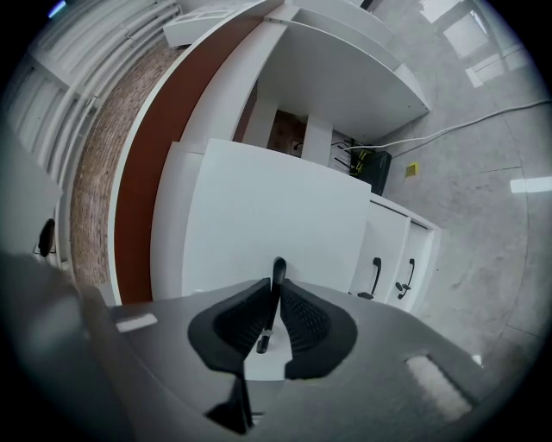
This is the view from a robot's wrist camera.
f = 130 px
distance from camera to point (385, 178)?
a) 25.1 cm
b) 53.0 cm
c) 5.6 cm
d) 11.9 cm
b

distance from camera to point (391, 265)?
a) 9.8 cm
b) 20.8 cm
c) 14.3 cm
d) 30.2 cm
b

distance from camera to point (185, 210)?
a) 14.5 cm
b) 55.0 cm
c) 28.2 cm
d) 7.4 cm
a

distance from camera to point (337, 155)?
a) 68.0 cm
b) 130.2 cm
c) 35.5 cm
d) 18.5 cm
a

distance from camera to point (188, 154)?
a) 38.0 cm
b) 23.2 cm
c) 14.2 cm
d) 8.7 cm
c

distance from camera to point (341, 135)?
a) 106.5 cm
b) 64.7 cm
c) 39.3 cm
b

